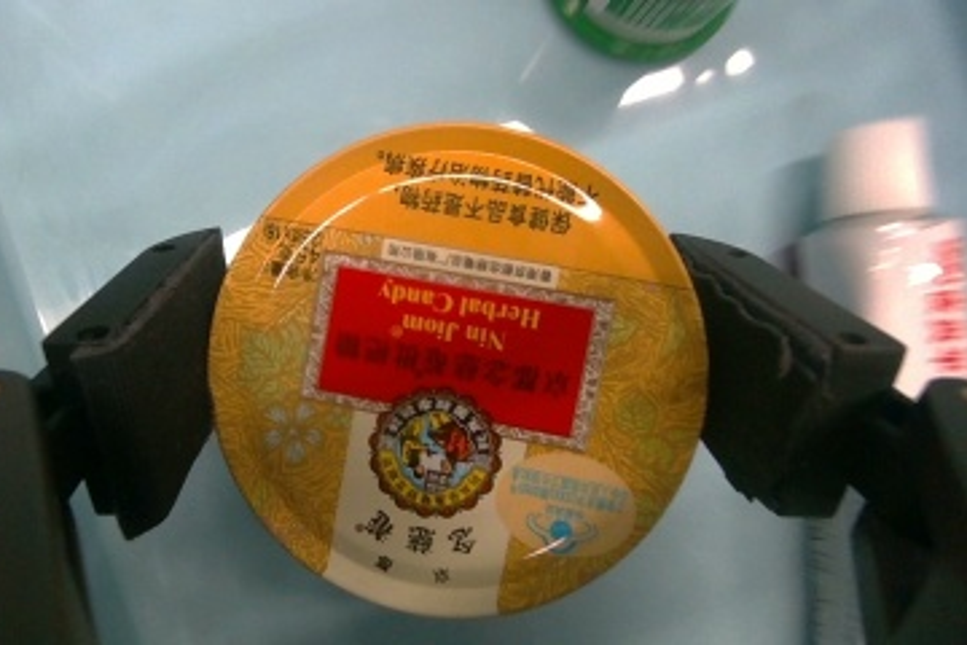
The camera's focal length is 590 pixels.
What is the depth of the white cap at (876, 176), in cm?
10.6
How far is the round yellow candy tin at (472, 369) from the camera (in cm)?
7.5
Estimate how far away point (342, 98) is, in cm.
11.3
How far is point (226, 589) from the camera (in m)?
0.112
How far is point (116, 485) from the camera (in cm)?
6.6
